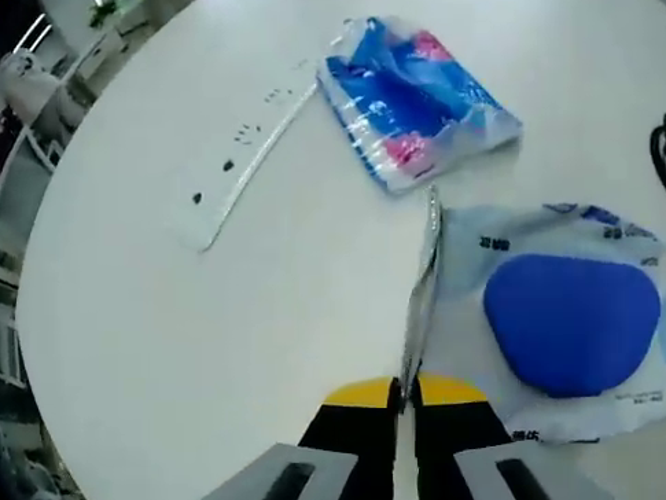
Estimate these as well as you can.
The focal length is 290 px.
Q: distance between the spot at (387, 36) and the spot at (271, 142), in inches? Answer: Estimated: 4.8 in.
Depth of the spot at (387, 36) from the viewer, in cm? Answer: It's about 17.9 cm away.
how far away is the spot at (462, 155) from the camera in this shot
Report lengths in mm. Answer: I'd say 154 mm.
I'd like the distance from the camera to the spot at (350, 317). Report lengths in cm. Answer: 15.2 cm or so.
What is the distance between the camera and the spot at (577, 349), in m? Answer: About 0.101 m from the camera.
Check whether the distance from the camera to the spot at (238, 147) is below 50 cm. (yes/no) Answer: yes
